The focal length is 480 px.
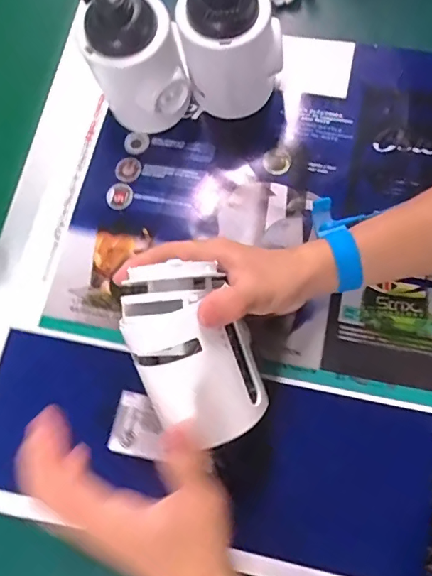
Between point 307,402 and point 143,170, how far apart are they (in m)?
0.244

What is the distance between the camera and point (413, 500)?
0.360 metres

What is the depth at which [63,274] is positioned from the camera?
0.421 meters

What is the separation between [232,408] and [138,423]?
10.5cm

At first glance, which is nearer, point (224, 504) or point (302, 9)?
point (224, 504)

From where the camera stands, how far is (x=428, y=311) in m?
0.378

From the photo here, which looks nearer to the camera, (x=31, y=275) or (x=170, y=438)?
(x=170, y=438)

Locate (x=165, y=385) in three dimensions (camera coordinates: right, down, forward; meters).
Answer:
(-0.031, 0.061, 0.311)

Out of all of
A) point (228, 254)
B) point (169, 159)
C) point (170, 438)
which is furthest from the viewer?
point (169, 159)

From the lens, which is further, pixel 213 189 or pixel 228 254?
pixel 213 189

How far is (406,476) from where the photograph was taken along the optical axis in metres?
0.362

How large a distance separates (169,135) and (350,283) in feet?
0.703

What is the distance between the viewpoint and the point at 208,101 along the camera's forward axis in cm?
41.8

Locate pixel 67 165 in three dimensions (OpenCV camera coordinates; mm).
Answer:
(-134, -112, 443)

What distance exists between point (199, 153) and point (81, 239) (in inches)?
5.04

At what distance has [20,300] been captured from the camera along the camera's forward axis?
1.373 feet

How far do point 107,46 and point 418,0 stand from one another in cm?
39.0

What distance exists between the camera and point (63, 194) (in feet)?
1.438

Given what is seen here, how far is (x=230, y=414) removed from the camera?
31.6 cm

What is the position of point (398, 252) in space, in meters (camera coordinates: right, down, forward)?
(0.145, -0.028, 0.372)

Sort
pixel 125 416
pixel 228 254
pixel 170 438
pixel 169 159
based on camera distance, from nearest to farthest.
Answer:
pixel 170 438, pixel 228 254, pixel 125 416, pixel 169 159

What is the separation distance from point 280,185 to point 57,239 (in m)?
0.199

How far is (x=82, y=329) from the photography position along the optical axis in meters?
0.410
